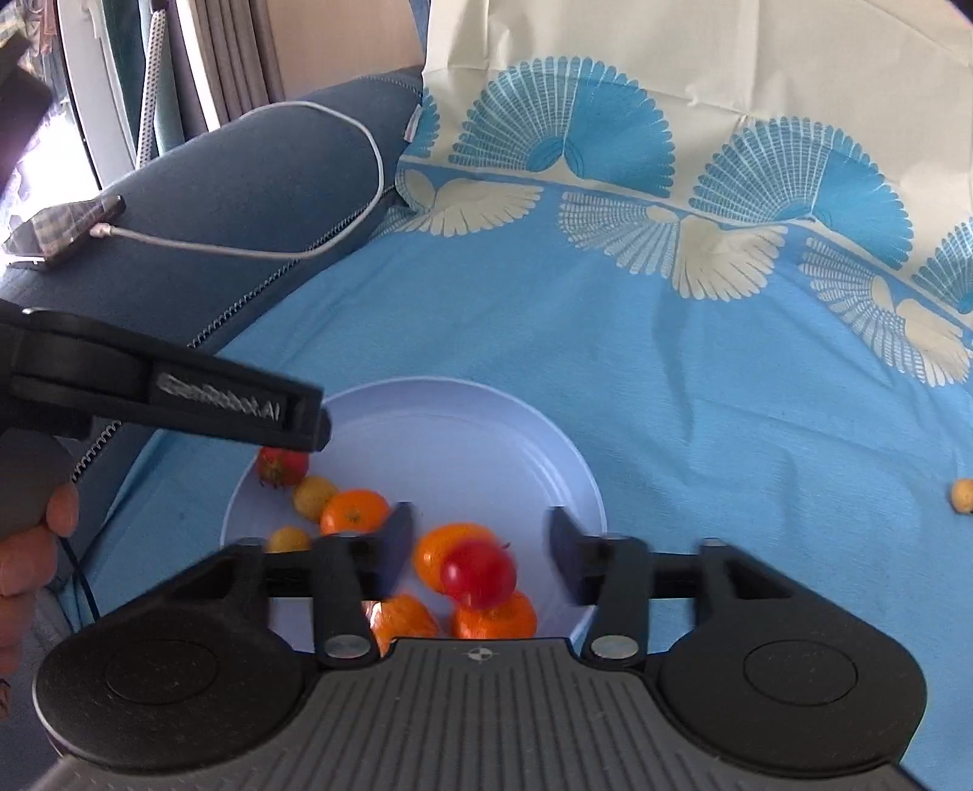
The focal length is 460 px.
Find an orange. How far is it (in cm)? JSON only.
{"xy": [433, 539], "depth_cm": 20.5}
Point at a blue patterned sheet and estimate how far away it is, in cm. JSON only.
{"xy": [748, 372], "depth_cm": 30.5}
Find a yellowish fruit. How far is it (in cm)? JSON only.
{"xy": [309, 498], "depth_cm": 22.8}
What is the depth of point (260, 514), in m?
0.229
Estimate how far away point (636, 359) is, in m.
0.317
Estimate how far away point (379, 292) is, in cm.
39.0
